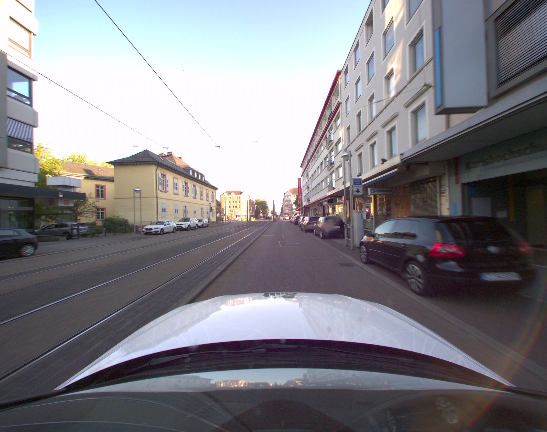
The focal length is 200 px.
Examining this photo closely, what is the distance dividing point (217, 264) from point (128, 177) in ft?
91.3

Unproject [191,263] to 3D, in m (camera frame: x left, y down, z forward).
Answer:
(2.76, 1.54, 6.60)

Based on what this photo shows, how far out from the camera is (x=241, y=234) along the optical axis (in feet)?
55.9

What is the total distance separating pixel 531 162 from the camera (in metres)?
5.27

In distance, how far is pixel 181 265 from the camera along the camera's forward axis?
6.33 metres

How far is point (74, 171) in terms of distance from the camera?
34088mm

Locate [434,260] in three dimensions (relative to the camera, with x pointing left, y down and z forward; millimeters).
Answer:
(-2630, 754, 3421)

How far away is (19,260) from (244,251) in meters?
10.4

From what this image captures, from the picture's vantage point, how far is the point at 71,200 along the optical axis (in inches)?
594

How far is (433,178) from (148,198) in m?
29.6

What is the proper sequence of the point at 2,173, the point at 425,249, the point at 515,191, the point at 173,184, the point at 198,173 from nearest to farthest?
the point at 425,249, the point at 515,191, the point at 2,173, the point at 173,184, the point at 198,173

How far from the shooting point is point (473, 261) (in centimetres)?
328

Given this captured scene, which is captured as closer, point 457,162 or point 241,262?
point 241,262

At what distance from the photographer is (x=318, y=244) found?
35.4 ft

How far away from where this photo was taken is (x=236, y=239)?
13.5 m

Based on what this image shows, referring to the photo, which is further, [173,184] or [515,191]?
[173,184]

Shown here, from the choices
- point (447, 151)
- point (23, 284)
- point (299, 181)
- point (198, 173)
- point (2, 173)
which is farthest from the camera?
point (299, 181)

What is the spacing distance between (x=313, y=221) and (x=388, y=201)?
614cm

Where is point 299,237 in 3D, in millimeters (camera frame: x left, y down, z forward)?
(-1570, 1595, 14343)

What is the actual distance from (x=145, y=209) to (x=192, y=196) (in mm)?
11968

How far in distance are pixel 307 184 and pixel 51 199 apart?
41310mm

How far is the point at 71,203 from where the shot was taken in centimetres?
1507

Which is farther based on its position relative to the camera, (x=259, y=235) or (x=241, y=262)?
(x=259, y=235)
